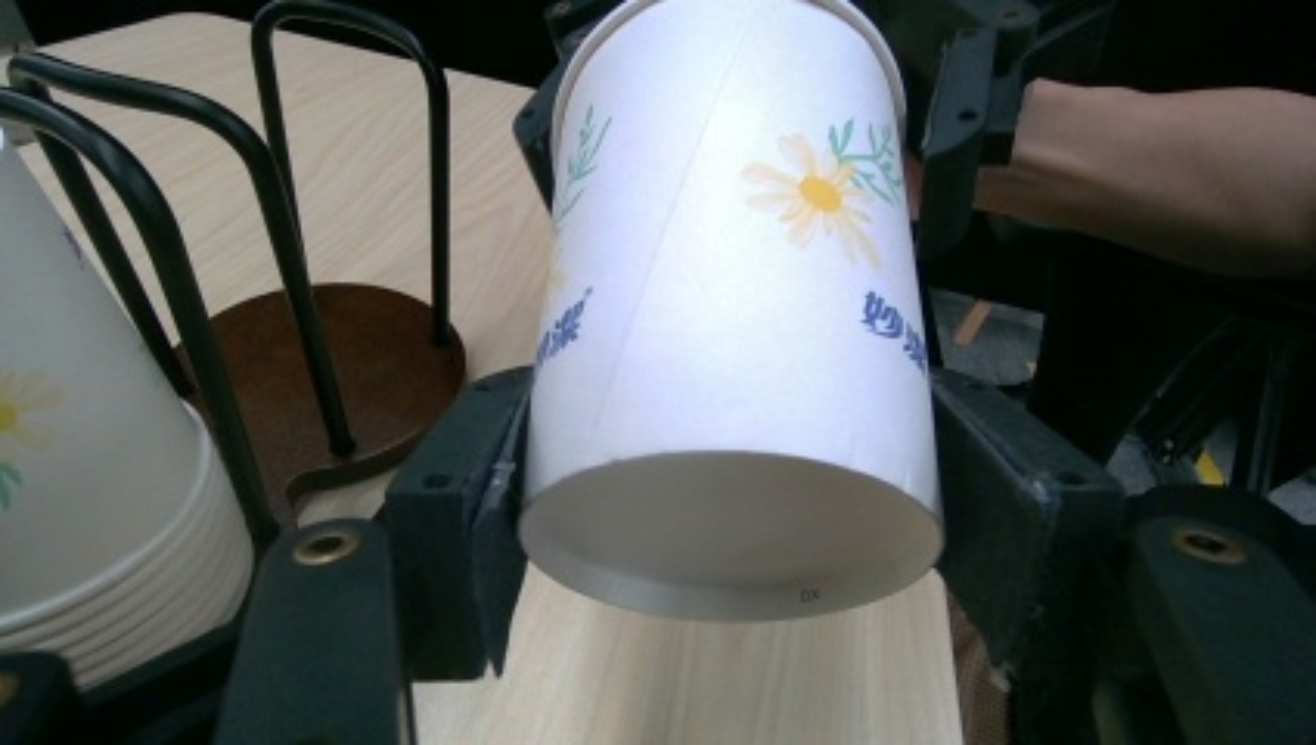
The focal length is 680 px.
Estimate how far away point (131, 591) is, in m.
0.14
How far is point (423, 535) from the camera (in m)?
0.06
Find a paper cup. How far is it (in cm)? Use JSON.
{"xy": [734, 504], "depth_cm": 6.9}
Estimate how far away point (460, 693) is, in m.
0.19
